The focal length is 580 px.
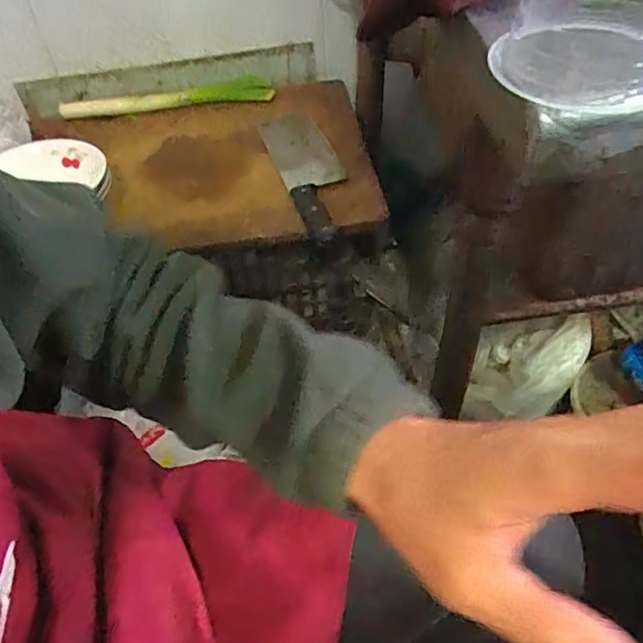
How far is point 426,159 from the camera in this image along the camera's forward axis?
91.3 cm

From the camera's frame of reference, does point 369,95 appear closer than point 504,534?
No

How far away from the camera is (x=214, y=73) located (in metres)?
0.841

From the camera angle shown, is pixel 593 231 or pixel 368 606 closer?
pixel 368 606

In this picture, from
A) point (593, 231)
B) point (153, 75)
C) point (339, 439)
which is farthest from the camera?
point (153, 75)

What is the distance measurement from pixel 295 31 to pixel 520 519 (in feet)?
2.604

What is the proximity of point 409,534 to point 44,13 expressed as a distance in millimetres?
834

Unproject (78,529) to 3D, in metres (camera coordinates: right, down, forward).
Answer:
(-0.177, 0.151, 0.420)

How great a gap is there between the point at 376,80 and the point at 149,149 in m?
0.343

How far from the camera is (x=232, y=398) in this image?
311 mm

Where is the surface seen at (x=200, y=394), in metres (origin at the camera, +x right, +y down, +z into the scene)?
(-0.068, 0.041, 0.322)

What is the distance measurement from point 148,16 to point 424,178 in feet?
1.556

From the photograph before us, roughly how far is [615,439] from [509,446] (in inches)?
1.55

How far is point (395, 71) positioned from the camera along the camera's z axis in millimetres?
797

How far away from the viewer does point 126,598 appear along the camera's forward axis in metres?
0.400

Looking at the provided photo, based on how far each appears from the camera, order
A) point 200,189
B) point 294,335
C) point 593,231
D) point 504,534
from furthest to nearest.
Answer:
1. point 200,189
2. point 593,231
3. point 294,335
4. point 504,534

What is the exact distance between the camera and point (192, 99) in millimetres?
855

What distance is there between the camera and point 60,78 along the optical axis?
822 millimetres

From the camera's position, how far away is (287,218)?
66.8 cm

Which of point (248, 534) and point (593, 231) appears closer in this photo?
point (248, 534)

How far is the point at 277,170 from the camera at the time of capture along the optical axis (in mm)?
739

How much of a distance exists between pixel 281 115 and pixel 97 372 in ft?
1.815

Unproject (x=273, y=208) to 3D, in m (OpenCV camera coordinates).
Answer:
(-0.058, -0.135, 0.689)
